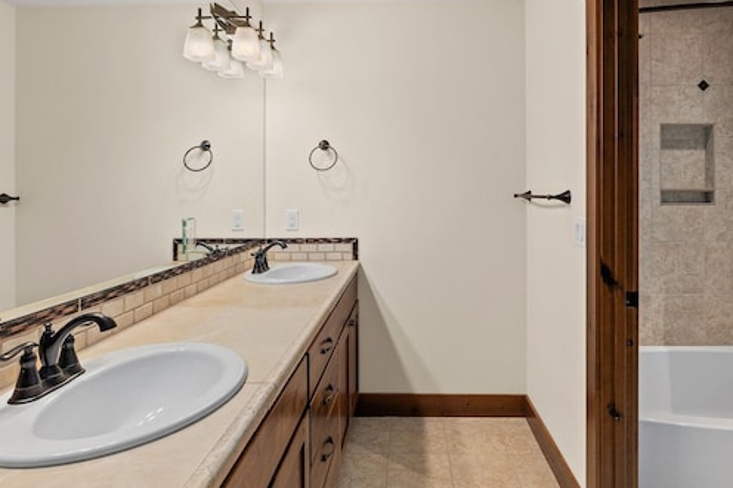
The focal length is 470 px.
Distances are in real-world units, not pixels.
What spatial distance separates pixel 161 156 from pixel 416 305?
1633mm

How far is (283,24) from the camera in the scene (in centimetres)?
280

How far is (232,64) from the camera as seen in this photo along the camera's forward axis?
7.87 ft

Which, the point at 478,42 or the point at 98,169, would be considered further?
the point at 478,42

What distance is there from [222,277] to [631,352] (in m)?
1.76

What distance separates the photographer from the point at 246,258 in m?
2.61

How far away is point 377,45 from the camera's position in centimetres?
276

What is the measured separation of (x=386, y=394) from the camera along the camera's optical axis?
2.87 m

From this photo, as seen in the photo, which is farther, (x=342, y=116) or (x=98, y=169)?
(x=342, y=116)

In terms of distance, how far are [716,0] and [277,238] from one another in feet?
9.16

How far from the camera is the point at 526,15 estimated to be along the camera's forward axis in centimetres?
262

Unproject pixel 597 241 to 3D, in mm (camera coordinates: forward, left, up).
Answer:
(1637, -831, 8)

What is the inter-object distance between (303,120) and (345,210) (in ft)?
1.92

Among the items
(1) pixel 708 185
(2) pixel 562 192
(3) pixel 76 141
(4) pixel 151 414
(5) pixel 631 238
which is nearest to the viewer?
(4) pixel 151 414

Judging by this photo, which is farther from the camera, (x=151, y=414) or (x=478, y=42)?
(x=478, y=42)

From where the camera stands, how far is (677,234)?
2539mm

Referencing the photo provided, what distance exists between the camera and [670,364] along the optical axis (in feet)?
8.46

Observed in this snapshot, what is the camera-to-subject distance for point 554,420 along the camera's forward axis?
2.21 metres

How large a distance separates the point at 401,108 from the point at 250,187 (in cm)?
98

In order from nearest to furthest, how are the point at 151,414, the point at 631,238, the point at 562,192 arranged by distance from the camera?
the point at 151,414
the point at 631,238
the point at 562,192

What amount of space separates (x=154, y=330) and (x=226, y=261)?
2.99 ft

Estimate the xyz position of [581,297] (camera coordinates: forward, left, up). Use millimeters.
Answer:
(1830, -860, -215)

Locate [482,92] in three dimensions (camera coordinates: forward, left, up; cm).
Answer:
(271, -69, 89)
